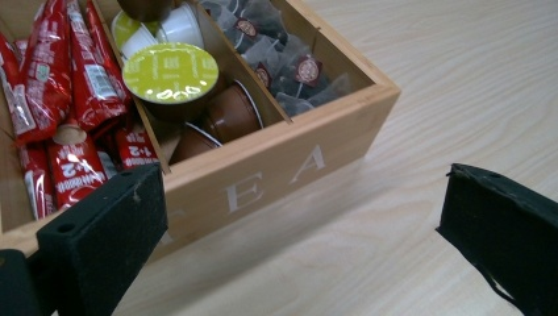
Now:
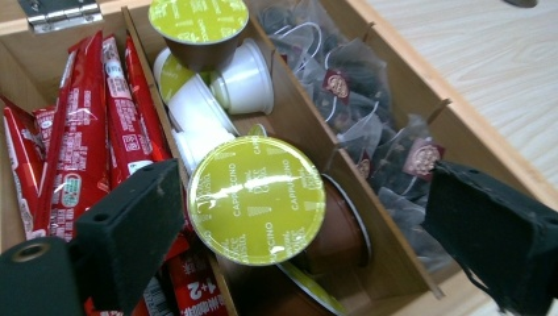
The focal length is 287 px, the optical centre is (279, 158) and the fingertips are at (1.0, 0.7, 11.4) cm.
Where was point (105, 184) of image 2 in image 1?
[68, 76]
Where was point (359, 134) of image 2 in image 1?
[259, 55]
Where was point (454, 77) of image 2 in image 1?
[360, 40]
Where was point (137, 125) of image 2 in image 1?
[93, 49]
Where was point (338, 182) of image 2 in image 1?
[242, 83]
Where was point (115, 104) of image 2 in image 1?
[76, 35]
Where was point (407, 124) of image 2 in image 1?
[295, 49]
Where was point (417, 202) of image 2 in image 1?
[306, 102]
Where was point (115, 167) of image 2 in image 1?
[75, 70]
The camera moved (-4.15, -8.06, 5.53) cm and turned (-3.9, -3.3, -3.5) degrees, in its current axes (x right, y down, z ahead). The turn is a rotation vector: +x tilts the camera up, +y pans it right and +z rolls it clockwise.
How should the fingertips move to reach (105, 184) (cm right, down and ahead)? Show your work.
Same point in image 1: (68, 76)
Lens distortion: small
With the camera's turn undone = (68, 76) rotated by (3.9, 3.3, 3.5) degrees = (94, 46)
Shift in y = 46 − 184 = -138 px
Pixels from centre = 46 − 158 = -112 px
Depth = (focal length × move down − pixels from centre × move ahead) / shift = (287 × (-8.06) − (-112) × 5.53) / (-138) = (-2313.22 − (-619.36)) / (-138) = -1693.86 / (-138) = 12.3 cm
Right of the camera = (x − centre x) × depth / focal length = (105 − 279) × 12.3 / 287 = -7.5 cm
Down from the camera = (y − centre y) × depth / focal length = (184 − 158) × 12.3 / 287 = 1.1 cm
Offset = (right, down, depth) − fingertips = (-7.5, 1.1, 12.3) − (1.0, 0.7, 11.4) = (-8.5, 0.4, 0.9) cm
Between the fingers? no
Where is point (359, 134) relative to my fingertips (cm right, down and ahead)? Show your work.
Same point in image 1: (259, 55)
Lens distortion: small
With the camera's turn undone = (259, 55) rotated by (3.9, 3.3, 3.5) degrees = (282, 32)
Shift in y = 32 − 134 = -102 px
Pixels from centre = 32 − 158 = -126 px
Depth = (focal length × move down − pixels from centre × move ahead) / shift = (287 × (-8.06) − (-126) × 5.53) / (-102) = (-2313.22 − (-696.78)) / (-102) = -1616.44 / (-102) = 15.8 cm
Right of the camera = (x − centre x) × depth / focal length = (359 − 279) × 15.8 / 287 = 4.4 cm
Down from the camera = (y − centre y) × depth / focal length = (134 − 158) × 15.8 / 287 = -1.3 cm
Offset = (right, down, depth) − fingertips = (4.4, -1.3, 15.8) − (1.0, 0.7, 11.4) = (3.4, -2.0, 4.4) cm
Between the fingers? no
